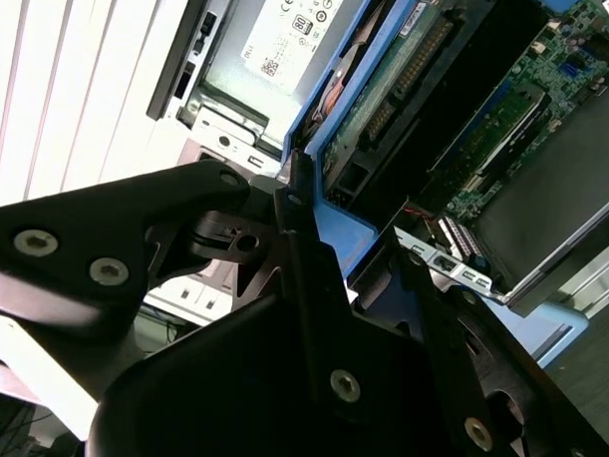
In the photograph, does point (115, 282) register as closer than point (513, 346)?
Yes

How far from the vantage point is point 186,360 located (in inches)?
2.51

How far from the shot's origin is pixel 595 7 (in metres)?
0.36

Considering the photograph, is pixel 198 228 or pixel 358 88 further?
pixel 358 88

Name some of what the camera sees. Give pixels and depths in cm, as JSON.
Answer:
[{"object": "blue bracket", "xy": [337, 221], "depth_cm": 13.1}]

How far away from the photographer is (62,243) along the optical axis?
2.70 inches

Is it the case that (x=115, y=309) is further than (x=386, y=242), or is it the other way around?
(x=386, y=242)

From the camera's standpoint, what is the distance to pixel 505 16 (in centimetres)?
10.6

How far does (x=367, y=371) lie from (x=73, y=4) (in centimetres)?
47.4

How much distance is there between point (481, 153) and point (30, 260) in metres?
0.39

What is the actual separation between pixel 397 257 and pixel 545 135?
39.7cm

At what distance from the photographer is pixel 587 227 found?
0.31 meters

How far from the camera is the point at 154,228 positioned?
0.09 meters

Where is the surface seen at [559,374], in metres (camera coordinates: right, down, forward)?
(1.222, 0.700, 1.874)

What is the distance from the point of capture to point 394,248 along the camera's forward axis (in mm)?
130

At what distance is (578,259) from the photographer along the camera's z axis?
1.057ft

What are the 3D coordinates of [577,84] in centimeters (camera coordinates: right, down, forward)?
(27.9, -14.7, 39.6)

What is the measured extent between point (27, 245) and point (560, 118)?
1.604 feet
